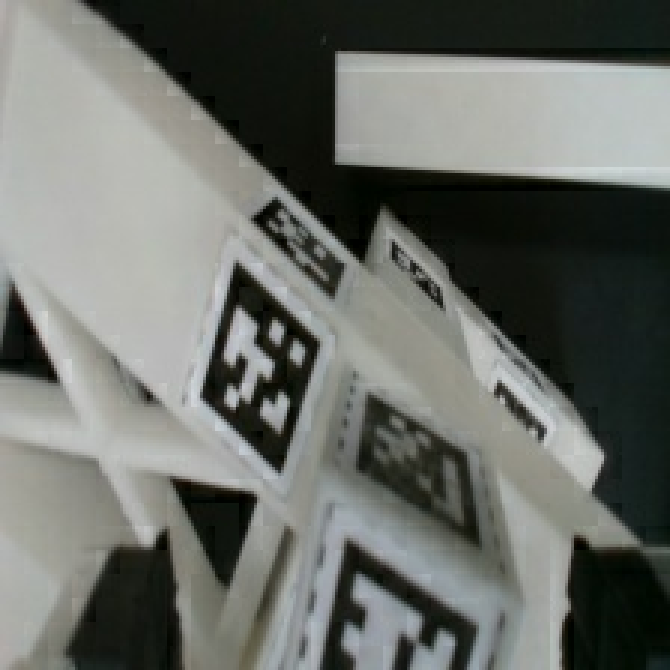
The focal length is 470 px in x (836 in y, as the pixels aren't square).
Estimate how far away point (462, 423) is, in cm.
9.6
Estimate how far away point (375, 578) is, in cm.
6.5
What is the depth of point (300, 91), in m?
0.184
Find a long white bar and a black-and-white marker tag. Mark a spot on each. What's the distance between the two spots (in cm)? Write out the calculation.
Long white bar: pixel (512, 118), depth ≈ 14.8 cm
Black-and-white marker tag: pixel (261, 363), depth ≈ 9.5 cm
Gap across the image ≈ 8.1 cm
Depth gap = 14.8 - 9.5 = 5.3 cm
Straight-line distance = √(gap across the image² + depth gap²) = √(8.1² + 5.3²) = 9.7 cm
